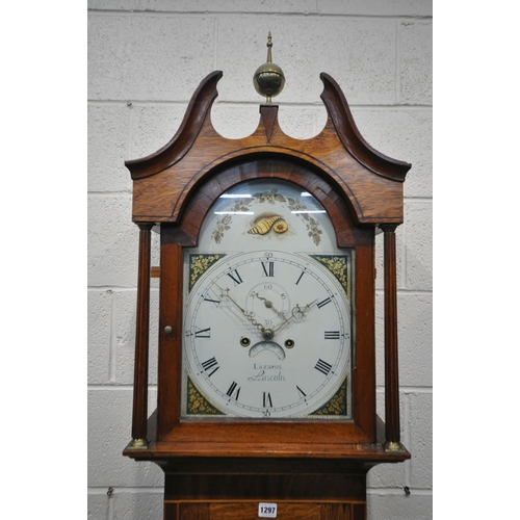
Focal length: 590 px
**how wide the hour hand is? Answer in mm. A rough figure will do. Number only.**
26

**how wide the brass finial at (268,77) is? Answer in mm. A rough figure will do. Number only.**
59

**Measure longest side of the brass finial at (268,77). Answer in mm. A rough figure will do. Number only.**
135

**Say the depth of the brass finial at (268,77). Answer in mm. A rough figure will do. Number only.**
1093

